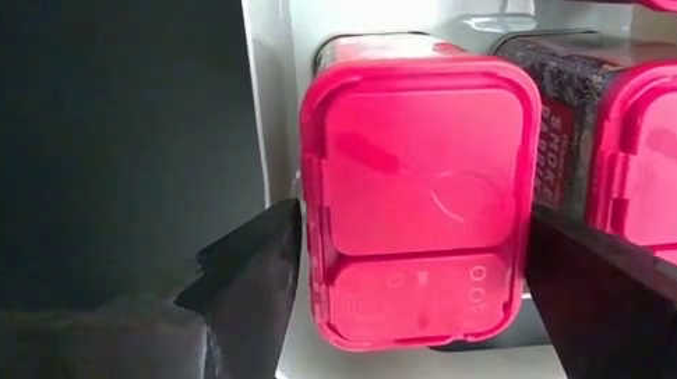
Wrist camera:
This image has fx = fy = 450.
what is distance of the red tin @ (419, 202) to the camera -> 88 mm
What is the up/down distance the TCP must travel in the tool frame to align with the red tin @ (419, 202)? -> Up 14 mm
